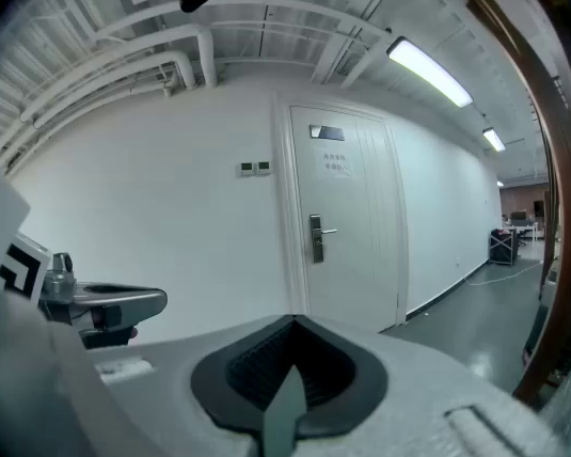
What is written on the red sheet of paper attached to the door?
The sheet of paper attached to the door is white, not red.
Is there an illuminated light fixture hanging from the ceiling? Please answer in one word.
Yes
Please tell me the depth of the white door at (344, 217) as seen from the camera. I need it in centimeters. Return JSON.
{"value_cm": 111.7}
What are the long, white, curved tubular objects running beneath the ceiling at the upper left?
Overhead pipes
